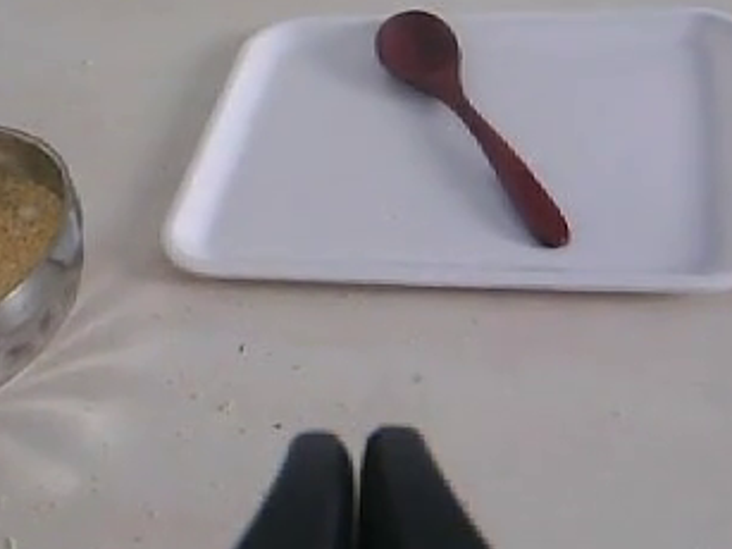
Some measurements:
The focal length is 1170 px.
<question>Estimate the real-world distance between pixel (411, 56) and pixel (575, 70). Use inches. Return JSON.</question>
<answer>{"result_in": 3.3}</answer>
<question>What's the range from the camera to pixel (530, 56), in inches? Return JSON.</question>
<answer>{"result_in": 23.5}</answer>
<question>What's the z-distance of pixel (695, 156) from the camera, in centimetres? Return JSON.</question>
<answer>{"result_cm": 52.5}</answer>
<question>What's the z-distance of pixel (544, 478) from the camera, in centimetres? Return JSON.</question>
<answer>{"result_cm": 42.2}</answer>
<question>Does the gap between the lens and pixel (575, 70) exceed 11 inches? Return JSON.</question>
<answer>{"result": true}</answer>
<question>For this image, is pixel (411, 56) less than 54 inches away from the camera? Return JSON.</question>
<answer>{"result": true}</answer>
